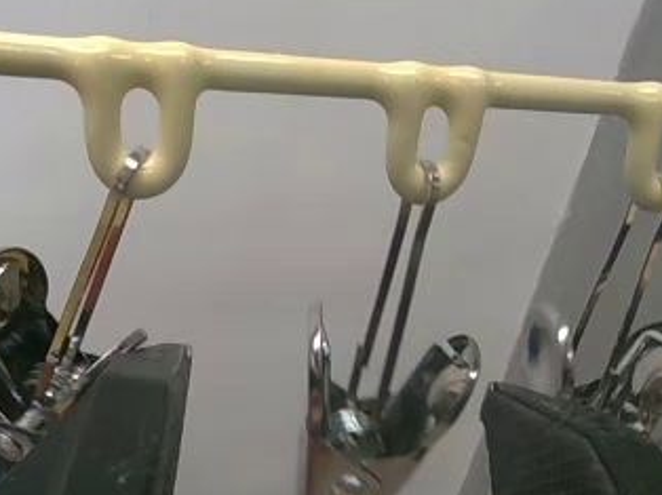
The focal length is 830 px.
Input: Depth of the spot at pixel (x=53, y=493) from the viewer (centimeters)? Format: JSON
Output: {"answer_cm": 6.5}
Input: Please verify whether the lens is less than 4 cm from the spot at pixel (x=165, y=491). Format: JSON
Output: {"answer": false}
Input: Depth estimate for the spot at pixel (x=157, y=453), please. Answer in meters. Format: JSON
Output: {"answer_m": 0.071}
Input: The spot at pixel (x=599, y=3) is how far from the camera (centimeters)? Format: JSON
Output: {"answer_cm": 85.8}
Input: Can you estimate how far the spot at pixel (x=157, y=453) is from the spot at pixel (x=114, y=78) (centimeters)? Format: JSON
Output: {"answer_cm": 10.0}
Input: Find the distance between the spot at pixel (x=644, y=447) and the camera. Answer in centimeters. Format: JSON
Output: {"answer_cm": 8.0}
